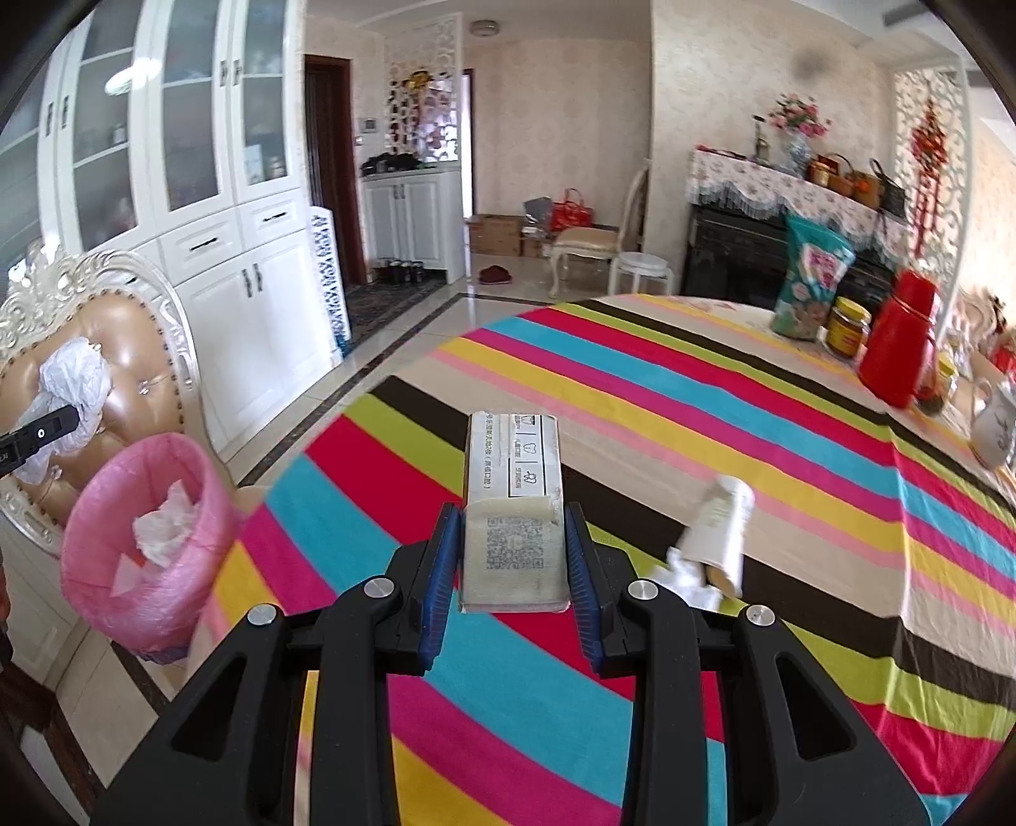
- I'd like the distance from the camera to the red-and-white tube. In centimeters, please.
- I can't answer that: there isn't a red-and-white tube in the photo.
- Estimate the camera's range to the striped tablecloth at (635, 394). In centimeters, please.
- about 45 centimetres
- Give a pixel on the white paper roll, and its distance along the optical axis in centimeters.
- (715, 541), 24 centimetres
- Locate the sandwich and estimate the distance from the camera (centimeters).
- I don't see the sandwich anywhere in the frame.
